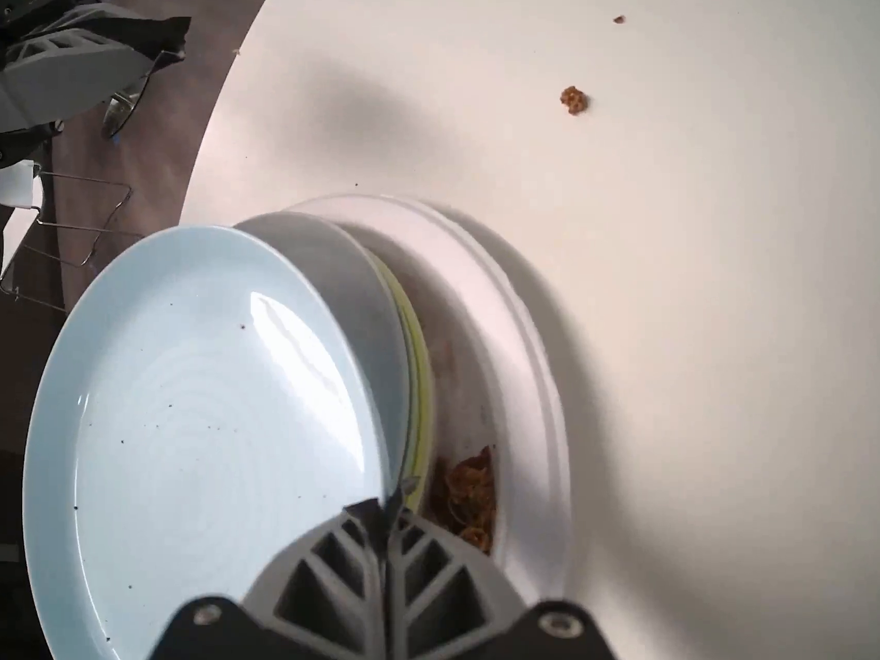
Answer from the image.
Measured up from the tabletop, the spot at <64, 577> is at 6.5 cm.
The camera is 15.7 cm above the tabletop.
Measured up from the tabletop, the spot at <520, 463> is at 2.1 cm.
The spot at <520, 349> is 2.1 cm above the tabletop.
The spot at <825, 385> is 0.0 cm above the tabletop.
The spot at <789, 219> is 0.0 cm above the tabletop.
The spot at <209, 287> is 6.5 cm above the tabletop.
